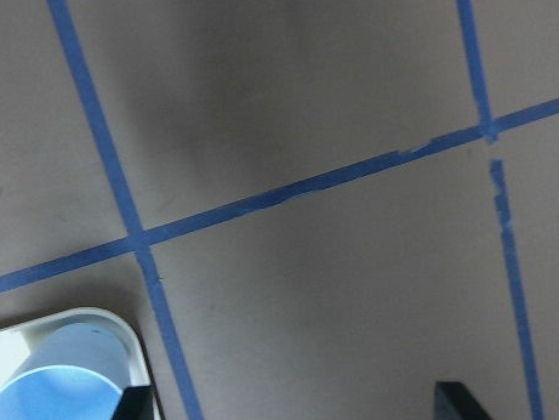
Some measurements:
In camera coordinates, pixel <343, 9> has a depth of 35 centimeters.
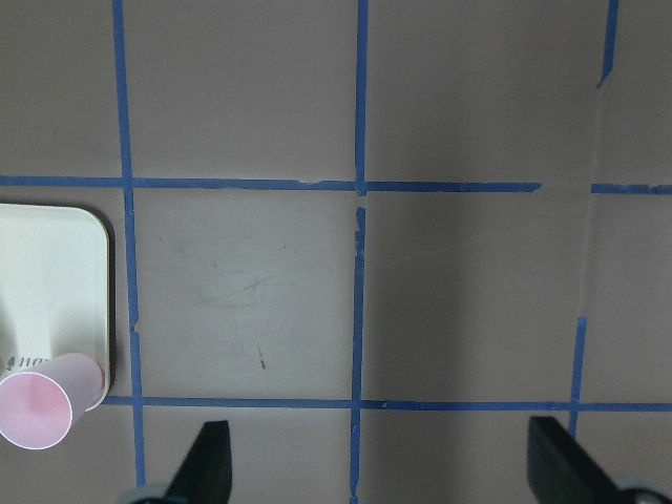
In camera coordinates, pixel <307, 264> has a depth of 52 centimeters.
